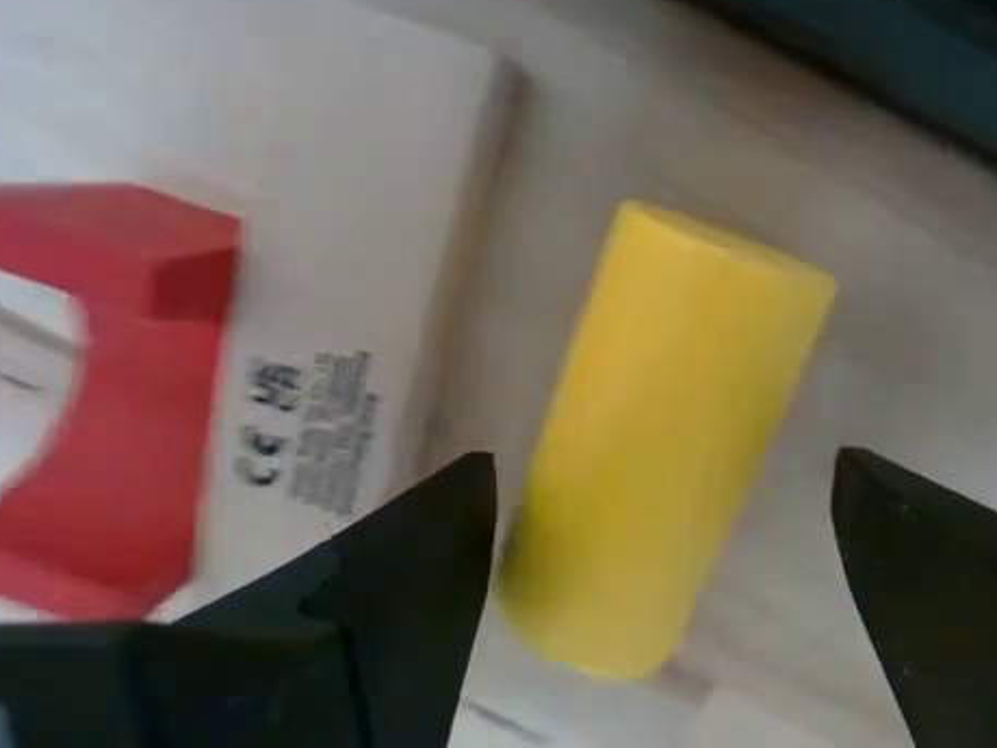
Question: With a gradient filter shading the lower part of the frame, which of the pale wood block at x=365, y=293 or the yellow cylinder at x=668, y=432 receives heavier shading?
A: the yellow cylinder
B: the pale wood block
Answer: A

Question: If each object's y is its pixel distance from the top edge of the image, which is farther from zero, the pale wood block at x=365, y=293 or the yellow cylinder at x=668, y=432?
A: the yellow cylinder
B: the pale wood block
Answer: A

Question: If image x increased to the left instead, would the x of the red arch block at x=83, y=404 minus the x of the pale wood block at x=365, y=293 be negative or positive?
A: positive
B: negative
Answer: A

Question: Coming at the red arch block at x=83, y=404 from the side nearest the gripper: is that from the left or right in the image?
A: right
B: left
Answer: A

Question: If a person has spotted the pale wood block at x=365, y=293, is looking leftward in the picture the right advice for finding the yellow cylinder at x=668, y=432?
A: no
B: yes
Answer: A

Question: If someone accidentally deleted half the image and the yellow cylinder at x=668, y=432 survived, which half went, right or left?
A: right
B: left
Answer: B

